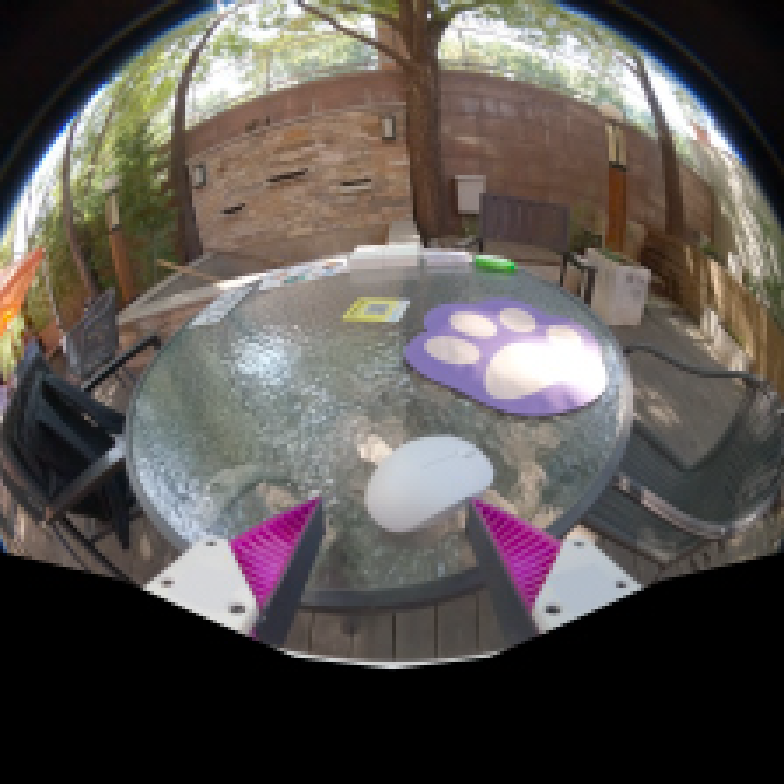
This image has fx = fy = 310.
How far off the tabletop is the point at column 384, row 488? approx. 2.7 centimetres
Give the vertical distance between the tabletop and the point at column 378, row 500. approx. 2.2 centimetres
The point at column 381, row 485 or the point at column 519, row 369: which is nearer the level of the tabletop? the point at column 519, row 369
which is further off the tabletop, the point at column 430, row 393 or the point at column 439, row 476 the point at column 439, row 476
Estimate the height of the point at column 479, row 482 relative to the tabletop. approx. 1.6 centimetres
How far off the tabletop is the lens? approx. 20.9 centimetres
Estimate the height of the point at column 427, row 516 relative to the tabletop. approx. 1.7 centimetres
